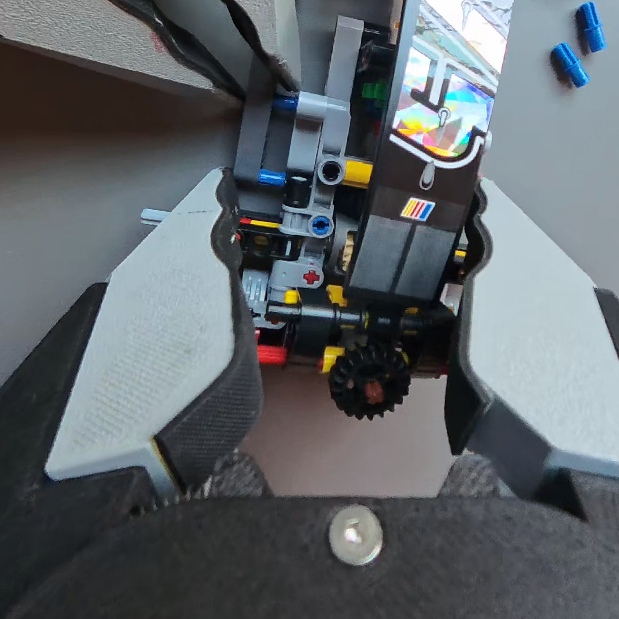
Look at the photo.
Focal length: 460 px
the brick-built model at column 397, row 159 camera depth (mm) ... 94
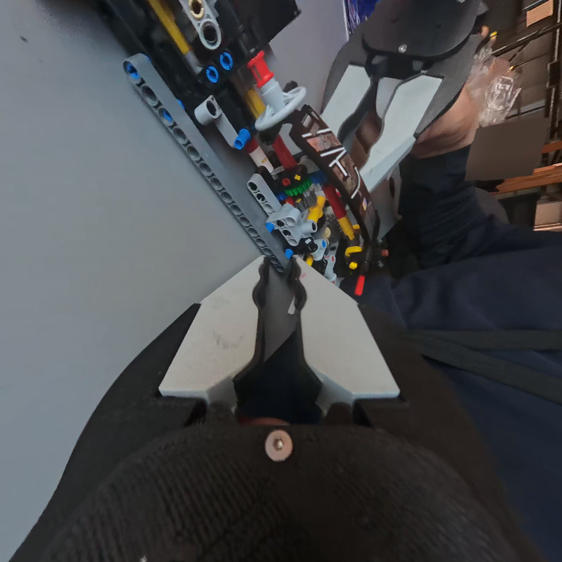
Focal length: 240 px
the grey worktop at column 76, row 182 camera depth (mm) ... 82
